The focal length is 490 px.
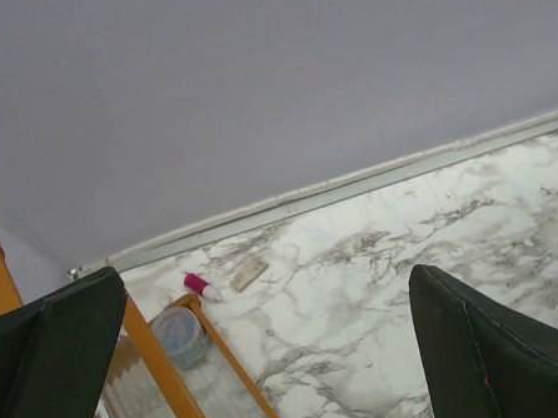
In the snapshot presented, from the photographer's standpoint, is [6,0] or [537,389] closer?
[537,389]

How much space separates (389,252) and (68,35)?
442mm

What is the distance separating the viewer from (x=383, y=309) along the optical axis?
1.958 feet

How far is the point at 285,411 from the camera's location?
0.56 meters

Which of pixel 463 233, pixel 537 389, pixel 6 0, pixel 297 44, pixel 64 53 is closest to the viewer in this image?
pixel 537 389

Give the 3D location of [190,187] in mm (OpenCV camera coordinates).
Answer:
(-120, -30, 674)

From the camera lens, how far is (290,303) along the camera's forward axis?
24.90 inches

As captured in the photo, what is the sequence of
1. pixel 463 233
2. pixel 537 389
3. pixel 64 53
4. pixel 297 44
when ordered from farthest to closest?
1. pixel 463 233
2. pixel 297 44
3. pixel 64 53
4. pixel 537 389

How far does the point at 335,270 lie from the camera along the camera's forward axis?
64.1 centimetres

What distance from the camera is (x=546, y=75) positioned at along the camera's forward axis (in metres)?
0.64

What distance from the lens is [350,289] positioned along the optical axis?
62.2cm

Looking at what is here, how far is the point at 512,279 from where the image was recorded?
1.897 ft

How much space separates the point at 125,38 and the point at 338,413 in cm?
45.6

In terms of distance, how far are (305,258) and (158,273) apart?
0.22 m

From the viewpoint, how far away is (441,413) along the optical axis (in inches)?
4.71

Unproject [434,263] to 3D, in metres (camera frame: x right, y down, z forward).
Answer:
(0.197, 0.069, 0.613)

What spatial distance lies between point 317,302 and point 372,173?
209mm

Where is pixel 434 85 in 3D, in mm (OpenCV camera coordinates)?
(196, -155, 613)

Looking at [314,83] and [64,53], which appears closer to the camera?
[64,53]

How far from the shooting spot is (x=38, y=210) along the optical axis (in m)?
0.65

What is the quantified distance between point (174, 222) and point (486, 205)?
1.431 ft

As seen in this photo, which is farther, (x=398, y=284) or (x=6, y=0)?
(x=398, y=284)

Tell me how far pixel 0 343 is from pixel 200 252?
0.63m
